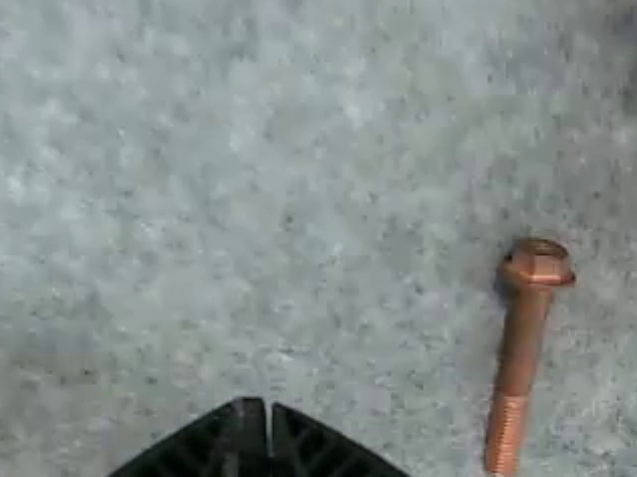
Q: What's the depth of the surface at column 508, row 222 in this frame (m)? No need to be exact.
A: 0.26
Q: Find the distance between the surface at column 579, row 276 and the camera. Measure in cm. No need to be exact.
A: 27
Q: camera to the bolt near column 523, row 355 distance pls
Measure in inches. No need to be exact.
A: 10
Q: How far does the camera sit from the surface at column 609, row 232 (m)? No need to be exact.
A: 0.27
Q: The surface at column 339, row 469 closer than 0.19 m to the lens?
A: yes
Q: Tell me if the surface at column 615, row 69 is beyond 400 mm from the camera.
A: no
